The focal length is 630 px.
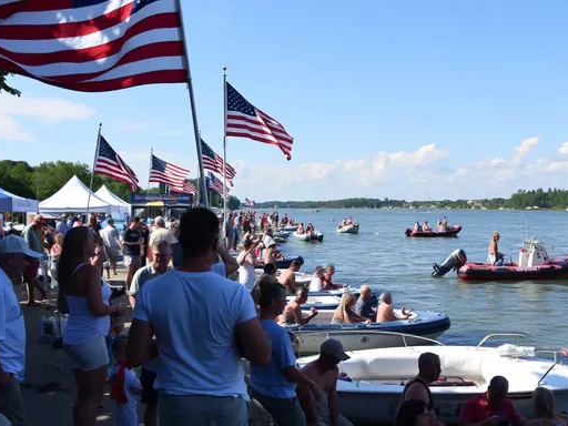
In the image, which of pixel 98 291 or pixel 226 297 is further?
pixel 98 291

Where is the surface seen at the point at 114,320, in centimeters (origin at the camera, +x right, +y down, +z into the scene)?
(-172, 109, 647)

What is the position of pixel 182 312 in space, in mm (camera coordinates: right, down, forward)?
(-451, 442, 2808)

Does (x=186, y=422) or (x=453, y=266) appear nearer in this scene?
(x=186, y=422)

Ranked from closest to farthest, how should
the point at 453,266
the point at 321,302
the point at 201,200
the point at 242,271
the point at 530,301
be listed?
the point at 201,200 → the point at 242,271 → the point at 321,302 → the point at 530,301 → the point at 453,266

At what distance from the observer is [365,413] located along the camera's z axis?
27.4 ft

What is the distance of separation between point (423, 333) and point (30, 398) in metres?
7.88

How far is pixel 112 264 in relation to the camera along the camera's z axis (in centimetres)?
1878

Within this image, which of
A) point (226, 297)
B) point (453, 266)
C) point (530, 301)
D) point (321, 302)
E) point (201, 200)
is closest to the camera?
point (226, 297)

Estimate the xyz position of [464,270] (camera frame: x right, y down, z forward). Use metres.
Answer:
(7.93, 2.51, 27.19)

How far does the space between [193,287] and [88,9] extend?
349cm

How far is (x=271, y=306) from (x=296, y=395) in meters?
0.77

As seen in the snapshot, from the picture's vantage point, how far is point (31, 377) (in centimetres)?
768

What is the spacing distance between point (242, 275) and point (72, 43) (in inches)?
282

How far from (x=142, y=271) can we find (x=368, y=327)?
614cm

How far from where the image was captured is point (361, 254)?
153ft

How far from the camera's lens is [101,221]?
3669cm

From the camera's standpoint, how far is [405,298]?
929 inches

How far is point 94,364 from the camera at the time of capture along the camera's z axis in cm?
470

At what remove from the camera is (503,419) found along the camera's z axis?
6.22 meters

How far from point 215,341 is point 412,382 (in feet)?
9.92

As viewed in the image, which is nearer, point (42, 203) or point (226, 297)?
point (226, 297)

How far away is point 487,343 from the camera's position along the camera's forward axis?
14558mm
